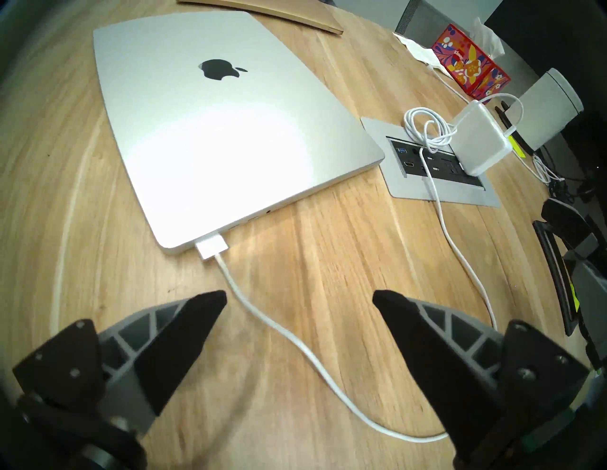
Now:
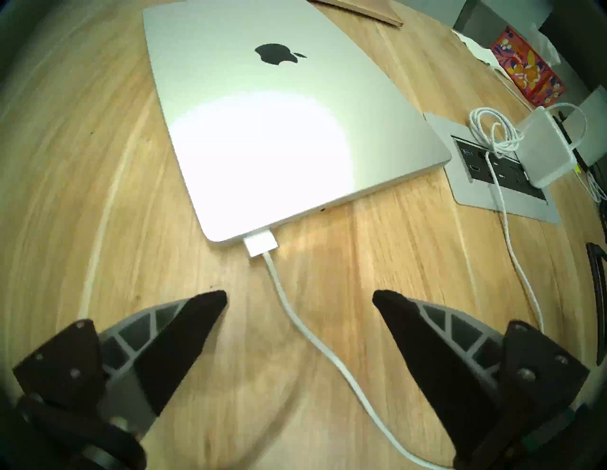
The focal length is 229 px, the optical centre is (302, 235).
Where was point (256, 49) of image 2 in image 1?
[200, 66]
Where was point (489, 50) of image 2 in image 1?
[430, 50]
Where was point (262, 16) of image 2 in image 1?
[206, 32]
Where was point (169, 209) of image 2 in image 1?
[124, 221]
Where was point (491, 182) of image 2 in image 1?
[425, 175]
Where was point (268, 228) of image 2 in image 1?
[218, 232]
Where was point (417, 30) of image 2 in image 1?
[358, 36]
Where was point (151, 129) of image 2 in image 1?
[102, 147]
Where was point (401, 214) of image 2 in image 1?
[341, 210]
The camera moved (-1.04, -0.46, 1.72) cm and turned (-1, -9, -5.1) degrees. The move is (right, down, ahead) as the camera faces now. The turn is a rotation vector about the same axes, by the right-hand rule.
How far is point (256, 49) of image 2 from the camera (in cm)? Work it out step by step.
Match in image 1: (200, 66)
Lens distortion: too large to triangulate
Estimated depth ≈ 19.1 cm
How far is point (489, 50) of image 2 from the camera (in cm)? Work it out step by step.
Match in image 1: (430, 50)
Lens distortion: too large to triangulate
Estimated depth ≈ 50.8 cm
